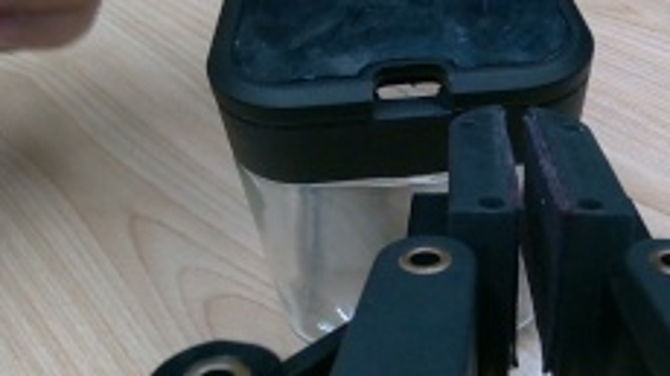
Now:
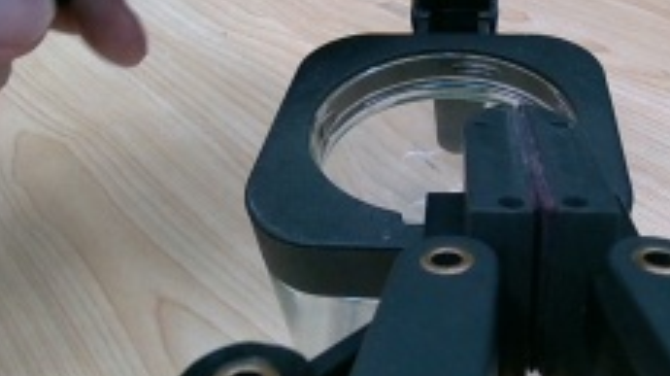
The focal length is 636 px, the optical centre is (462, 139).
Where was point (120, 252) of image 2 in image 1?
[91, 174]
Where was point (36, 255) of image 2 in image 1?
[4, 178]
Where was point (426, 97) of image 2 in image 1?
out of view
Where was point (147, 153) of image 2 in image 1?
[113, 84]
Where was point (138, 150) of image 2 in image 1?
[104, 81]
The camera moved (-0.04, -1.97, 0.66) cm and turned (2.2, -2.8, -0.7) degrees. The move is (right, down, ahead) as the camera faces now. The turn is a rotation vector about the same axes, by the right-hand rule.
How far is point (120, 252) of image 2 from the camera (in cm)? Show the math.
In image 1: (91, 174)
Lens distortion: small
Corrected for the turn = (91, 174) rotated by (-2.2, 2.8, 0.7) degrees = (130, 193)
Disparity in y = 193 - 252 = -59 px
Pixels from centre = 193 - 139 = 54 px
Depth = (focal length * move down - pixels from centre * move ahead) / disparity = (636 * (-1.97) - 54 * 0.66) / (-59) = (-1252.92 - 35.64) / (-59) = -1288.56 / (-59) = 21.8 cm
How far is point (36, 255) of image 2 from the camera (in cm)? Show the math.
In image 1: (4, 178)
Lens distortion: small
Corrected for the turn = (4, 178) rotated by (-2.2, 2.8, 0.7) degrees = (48, 196)
Disparity in y = 196 - 255 = -59 px
Pixels from centre = 196 - 139 = 57 px
Depth = (focal length * move down - pixels from centre * move ahead) / disparity = (636 * (-1.97) - 57 * 0.66) / (-59) = (-1252.92 - 37.62) / (-59) = -1290.54 / (-59) = 21.9 cm
